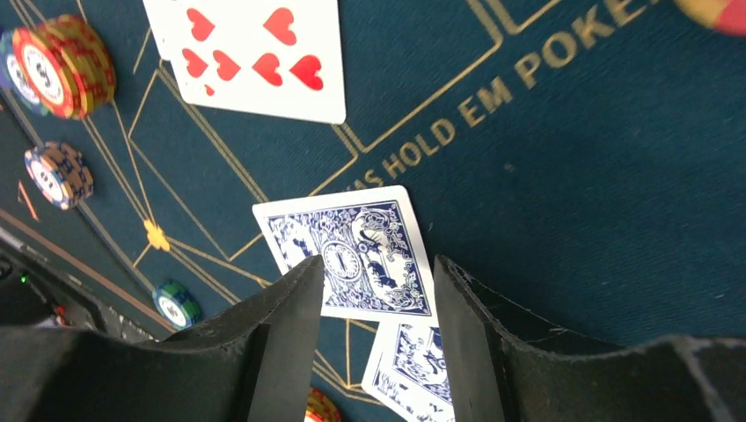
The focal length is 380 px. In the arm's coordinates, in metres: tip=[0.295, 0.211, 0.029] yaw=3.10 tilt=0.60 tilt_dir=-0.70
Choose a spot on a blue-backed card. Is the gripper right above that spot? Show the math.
Blue-backed card: pixel (353, 228)
Spot straight below the gripper: (392, 265)
Offset right in the picture ≈ -0.019 m
Offset up in the picture ≈ 0.013 m
Picture right, in the arm's axes = (cos(yaw), sin(yaw)) = (cos(3.10), sin(3.10)) = (-0.999, 0.042)
Picture up, in the arm's axes = (-sin(yaw), cos(yaw)) = (-0.042, -0.999)
Move = offset right · picture right + offset up · picture up = -0.019 · (-0.999, 0.042) + 0.013 · (-0.042, -0.999) = (0.018, -0.014) m
Goal = tip + move = (0.295, 0.211) + (0.018, -0.014) = (0.313, 0.197) m
Length of the move = √(0.018² + (-0.014)²) = 0.023 m
Lined up (within 0.02 m)? 0.023 ≥ 0.02, so no
